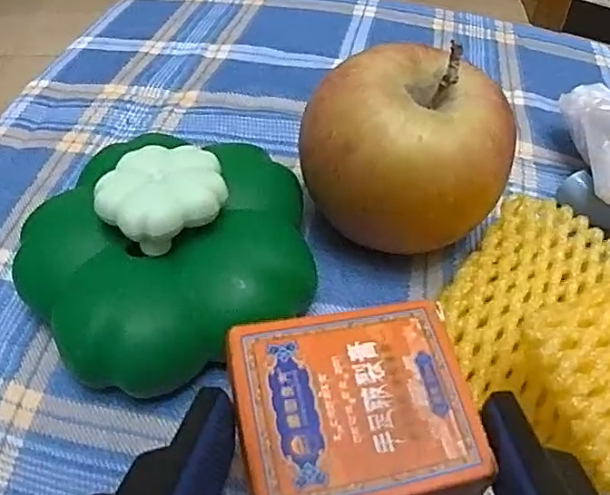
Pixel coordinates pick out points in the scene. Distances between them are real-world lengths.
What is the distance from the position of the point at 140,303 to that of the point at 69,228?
3.5 cm

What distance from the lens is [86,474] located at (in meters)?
0.13

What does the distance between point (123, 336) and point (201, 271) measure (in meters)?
0.03

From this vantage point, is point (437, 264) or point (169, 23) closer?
point (437, 264)

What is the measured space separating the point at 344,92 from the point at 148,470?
0.379 ft

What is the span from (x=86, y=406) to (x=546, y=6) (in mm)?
1720

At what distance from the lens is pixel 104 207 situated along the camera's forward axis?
0.479 ft

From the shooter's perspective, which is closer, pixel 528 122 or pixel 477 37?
pixel 528 122

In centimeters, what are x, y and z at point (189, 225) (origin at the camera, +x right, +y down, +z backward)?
(-3.1, -0.6, -14.8)

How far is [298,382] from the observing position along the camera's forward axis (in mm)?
110

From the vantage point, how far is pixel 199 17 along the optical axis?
301 millimetres

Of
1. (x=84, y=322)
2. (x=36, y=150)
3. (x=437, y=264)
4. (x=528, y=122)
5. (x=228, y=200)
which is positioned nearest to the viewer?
(x=84, y=322)

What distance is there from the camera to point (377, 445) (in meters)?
0.10

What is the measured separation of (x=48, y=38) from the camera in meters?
1.37

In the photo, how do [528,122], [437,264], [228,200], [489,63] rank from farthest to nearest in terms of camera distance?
[489,63]
[528,122]
[437,264]
[228,200]

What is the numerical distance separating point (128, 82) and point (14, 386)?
0.526ft

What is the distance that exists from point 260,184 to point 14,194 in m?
0.11

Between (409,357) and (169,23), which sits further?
(169,23)

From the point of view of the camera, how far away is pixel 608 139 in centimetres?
18.3

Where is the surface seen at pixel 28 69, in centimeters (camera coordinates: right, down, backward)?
(-72.6, -45.9, -127.2)

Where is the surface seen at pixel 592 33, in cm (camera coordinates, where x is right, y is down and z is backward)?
(88.2, -68.3, -148.6)

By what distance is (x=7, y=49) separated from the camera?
4.408 feet

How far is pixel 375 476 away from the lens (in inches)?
3.83
